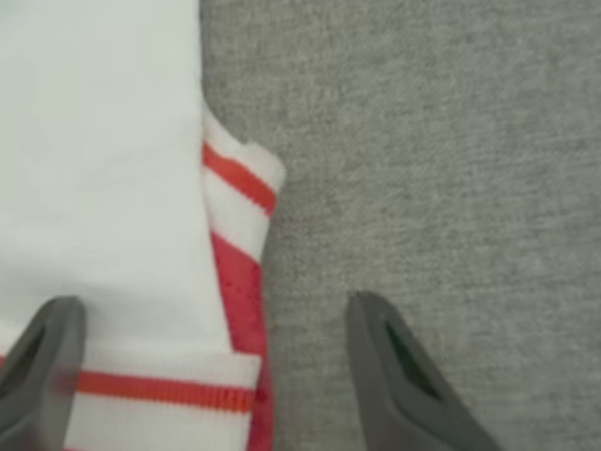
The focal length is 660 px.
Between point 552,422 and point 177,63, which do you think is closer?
point 552,422

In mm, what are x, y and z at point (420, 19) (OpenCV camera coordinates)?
(22, -39, 131)

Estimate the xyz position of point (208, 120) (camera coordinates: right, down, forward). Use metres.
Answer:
(-0.017, -0.019, 0.121)

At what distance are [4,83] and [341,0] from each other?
0.228ft

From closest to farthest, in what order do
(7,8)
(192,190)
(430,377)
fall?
1. (430,377)
2. (192,190)
3. (7,8)

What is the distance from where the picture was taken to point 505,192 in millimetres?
116

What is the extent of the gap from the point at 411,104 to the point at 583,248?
3.7cm

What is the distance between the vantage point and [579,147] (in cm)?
11.8

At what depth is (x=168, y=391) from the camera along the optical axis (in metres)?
0.101

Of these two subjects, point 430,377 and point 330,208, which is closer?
point 430,377

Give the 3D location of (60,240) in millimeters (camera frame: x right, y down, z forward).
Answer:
(-42, 2, 110)

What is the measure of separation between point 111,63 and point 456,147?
0.218 feet

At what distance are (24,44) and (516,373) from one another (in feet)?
0.361

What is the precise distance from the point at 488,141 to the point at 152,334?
6.6cm

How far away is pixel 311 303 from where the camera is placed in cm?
11.1

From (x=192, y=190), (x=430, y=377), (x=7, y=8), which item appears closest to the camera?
(x=430, y=377)

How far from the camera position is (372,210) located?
4.58 inches

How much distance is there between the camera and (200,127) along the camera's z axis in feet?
0.388

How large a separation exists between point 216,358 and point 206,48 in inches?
2.58

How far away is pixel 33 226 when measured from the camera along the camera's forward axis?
4.41 inches

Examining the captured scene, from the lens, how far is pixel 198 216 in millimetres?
110

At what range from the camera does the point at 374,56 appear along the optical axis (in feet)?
0.423

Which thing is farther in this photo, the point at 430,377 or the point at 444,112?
the point at 444,112
